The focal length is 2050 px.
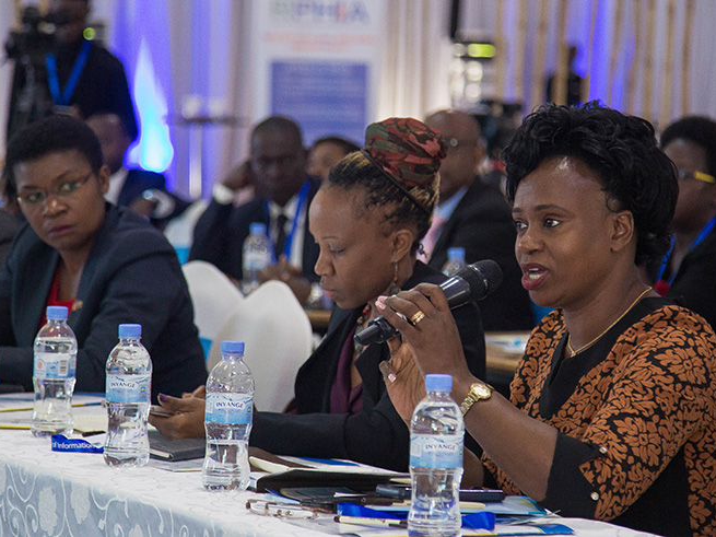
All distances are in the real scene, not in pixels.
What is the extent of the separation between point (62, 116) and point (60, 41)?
7.02 m

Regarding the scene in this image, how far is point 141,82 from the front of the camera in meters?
19.0

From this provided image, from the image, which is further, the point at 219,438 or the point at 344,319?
the point at 344,319

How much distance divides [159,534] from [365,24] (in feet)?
46.0

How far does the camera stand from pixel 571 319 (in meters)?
3.66

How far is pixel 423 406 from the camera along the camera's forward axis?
2.84 meters

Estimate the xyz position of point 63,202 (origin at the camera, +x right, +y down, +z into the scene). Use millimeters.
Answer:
(-798, -178, 5548)

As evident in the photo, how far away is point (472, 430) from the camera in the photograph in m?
3.09

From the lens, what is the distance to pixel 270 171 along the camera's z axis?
11.7m

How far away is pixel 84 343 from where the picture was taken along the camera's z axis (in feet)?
17.0

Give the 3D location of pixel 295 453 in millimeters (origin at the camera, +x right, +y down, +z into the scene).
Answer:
(-117, 348, 3862)

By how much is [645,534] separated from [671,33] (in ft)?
60.7

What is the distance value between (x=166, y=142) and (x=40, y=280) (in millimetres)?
13174

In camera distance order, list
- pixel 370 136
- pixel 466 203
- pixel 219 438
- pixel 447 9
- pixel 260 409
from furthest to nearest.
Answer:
1. pixel 447 9
2. pixel 466 203
3. pixel 260 409
4. pixel 370 136
5. pixel 219 438

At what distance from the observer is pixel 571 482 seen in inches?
118

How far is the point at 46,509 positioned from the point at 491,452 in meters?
0.80

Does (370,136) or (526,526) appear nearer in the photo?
(526,526)

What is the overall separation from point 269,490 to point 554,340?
97 centimetres

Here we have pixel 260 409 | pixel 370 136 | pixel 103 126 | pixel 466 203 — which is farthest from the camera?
pixel 103 126

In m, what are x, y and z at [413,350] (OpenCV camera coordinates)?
(0.08, 0.12, 3.12)

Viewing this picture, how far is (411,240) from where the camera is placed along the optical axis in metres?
4.42

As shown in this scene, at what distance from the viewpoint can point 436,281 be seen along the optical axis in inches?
170
